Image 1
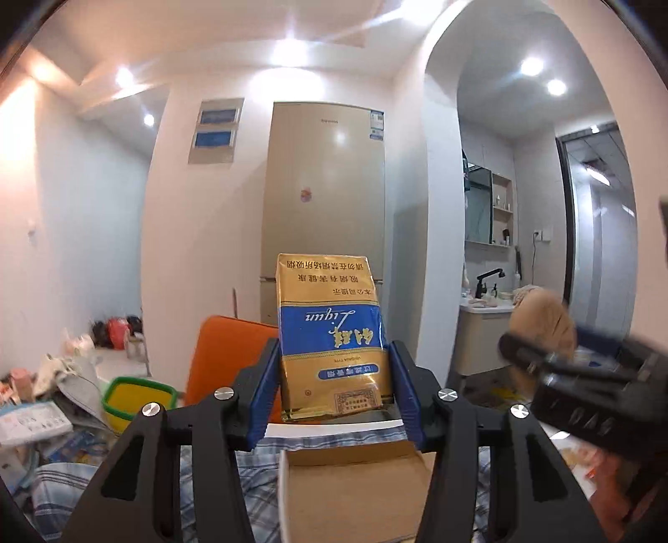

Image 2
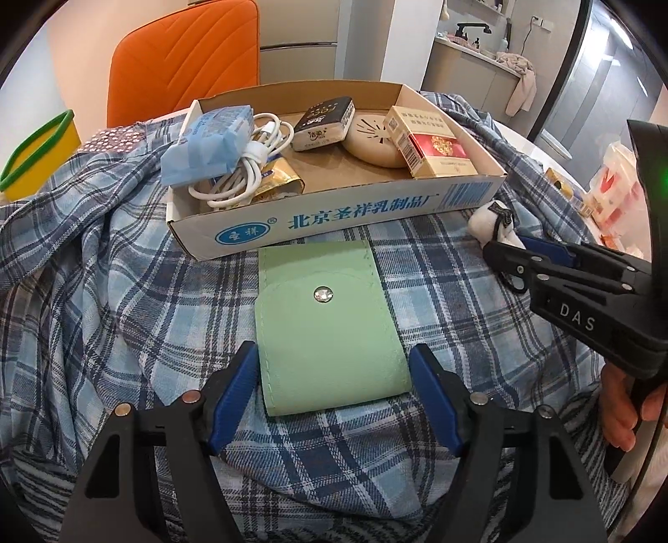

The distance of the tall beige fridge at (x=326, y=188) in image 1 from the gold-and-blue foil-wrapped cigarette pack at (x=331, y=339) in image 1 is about 1005 mm.
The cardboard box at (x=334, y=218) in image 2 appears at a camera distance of 149 mm.
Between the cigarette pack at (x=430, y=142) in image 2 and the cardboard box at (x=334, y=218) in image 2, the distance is 104 mm.
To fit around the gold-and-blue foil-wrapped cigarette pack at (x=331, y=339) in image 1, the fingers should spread 46 mm.
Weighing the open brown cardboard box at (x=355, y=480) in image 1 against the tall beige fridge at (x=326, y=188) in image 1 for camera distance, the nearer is the open brown cardboard box.
